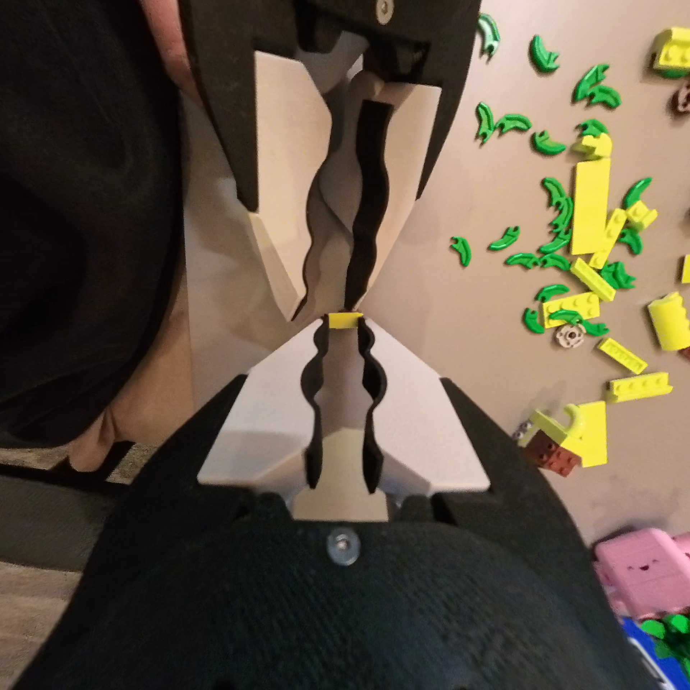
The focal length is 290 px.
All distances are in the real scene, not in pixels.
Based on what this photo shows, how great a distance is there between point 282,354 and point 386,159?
84 mm

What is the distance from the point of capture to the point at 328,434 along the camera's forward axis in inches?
8.11

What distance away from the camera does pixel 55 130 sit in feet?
0.381

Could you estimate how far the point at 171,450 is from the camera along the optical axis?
0.230ft

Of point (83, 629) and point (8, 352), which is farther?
point (8, 352)

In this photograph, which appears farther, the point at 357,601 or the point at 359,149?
the point at 359,149

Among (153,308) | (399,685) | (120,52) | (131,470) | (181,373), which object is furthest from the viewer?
(131,470)

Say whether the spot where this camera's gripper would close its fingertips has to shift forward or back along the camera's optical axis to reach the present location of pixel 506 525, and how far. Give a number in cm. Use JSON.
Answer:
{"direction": "back", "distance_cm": 9.6}

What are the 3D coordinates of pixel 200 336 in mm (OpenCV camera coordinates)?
(-95, -6, 190)

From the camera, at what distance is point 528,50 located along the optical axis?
0.148 metres

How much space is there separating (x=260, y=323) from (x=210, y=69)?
0.131 m

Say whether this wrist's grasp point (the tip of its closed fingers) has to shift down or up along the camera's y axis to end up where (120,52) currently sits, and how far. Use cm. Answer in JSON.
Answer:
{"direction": "up", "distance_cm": 11.3}

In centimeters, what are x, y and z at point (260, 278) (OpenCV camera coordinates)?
(-5.3, -4.1, 18.1)

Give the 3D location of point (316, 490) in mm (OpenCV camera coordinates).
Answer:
(-21, 109, 217)

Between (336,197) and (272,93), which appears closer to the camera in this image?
(272,93)

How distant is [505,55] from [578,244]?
0.106 m

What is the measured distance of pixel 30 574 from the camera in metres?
1.128

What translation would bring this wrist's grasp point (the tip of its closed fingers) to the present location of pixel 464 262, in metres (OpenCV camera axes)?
(0.072, -0.035, 0.020)

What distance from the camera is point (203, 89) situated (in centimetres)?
7.3

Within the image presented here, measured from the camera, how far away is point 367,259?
0.465 feet

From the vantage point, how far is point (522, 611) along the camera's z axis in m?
0.043

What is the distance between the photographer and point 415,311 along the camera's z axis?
184mm

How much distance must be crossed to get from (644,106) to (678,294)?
10.6cm

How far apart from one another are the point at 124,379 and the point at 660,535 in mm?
394

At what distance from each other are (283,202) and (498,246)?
0.430 ft

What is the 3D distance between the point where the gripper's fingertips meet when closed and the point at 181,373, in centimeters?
14.5

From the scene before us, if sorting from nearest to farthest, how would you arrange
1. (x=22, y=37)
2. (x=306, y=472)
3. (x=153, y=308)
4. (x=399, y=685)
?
(x=399, y=685) < (x=306, y=472) < (x=22, y=37) < (x=153, y=308)
